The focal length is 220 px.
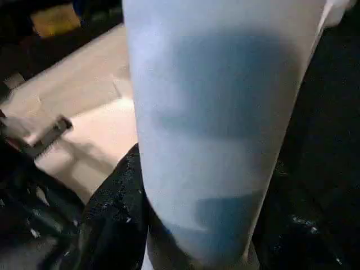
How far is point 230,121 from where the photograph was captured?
0.049 m

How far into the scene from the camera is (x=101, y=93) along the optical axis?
1.150 ft
